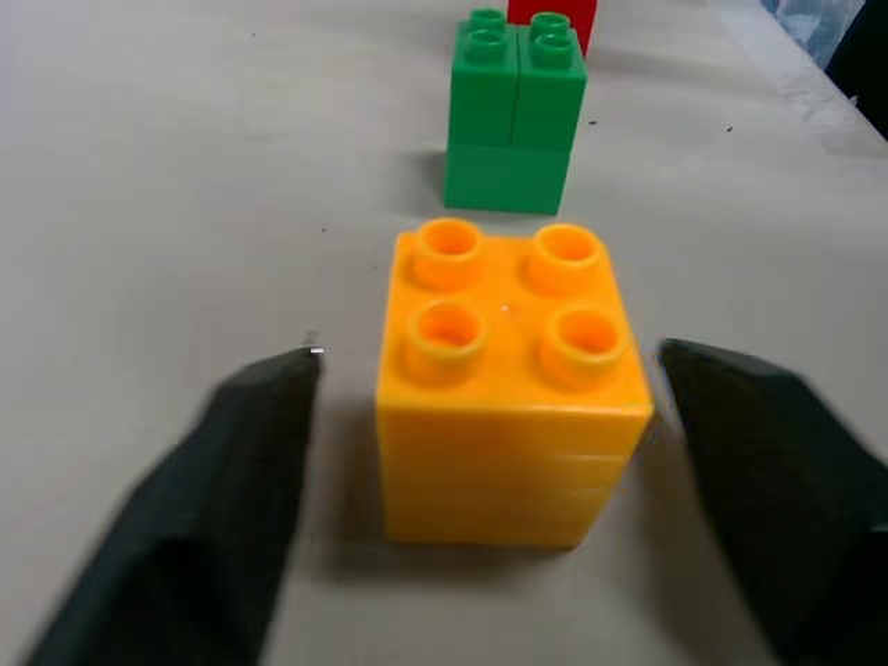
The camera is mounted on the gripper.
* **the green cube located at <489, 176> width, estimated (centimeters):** 1.5
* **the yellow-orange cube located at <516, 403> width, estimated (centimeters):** 3.3
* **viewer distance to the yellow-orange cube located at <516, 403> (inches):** 2.5
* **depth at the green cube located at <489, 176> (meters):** 0.137
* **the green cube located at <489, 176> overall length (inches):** 1.2
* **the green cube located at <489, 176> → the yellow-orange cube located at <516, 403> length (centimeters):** 8.7
